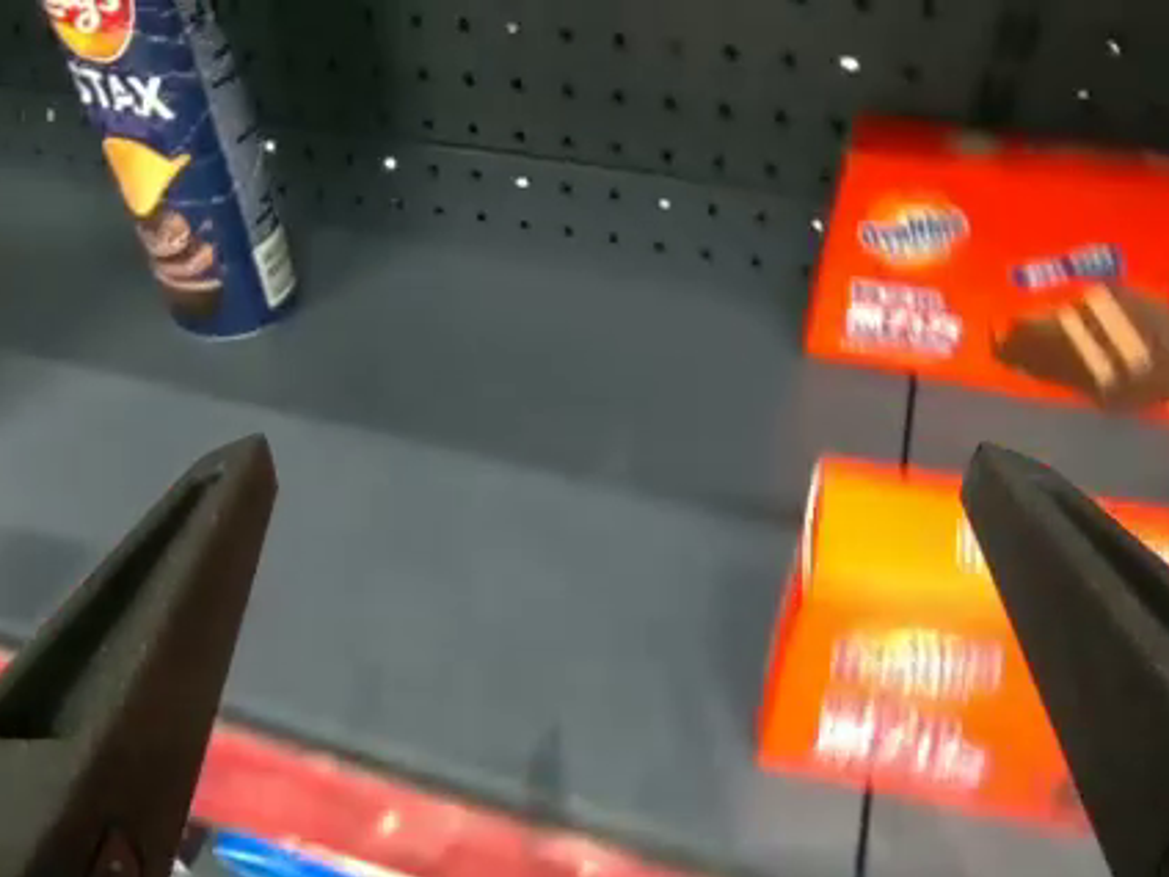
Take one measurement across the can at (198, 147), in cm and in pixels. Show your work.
Actual size ≈ 6.5 cm
Edges: (117, 179), (256, 125)
Apparent size = sqrt((256 - 117)^2 + (179 - 125)^2) = 149 px
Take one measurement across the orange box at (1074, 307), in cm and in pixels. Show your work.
Actual size ≈ 10.8 cm
Edges: (1057, 402), (1102, 152)
Apparent size = sqrt((1102 - 1057)^2 + (402 - 152)^2) = 254 px
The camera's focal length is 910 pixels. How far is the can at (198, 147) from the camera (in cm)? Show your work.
Distance from the camera = focal length * actual size / apparent size = 910 * 6.5 / 149 = 39.7 cm
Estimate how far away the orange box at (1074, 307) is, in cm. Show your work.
Distance from the camera = focal length * actual size / apparent size = 910 * 10.8 / 254 = 38.7 cm
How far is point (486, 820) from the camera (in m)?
0.295
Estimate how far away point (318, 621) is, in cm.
33.9
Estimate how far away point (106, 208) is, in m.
0.513
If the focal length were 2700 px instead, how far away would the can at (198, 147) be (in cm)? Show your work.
Distance from the camera = focal length * actual size / apparent size = 2700 * 6.5 / 149 = 117.8 cm
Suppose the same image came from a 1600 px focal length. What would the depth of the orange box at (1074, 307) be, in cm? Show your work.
Distance from the camera = focal length * actual size / apparent size = 1600 * 10.8 / 254 = 68.0 cm
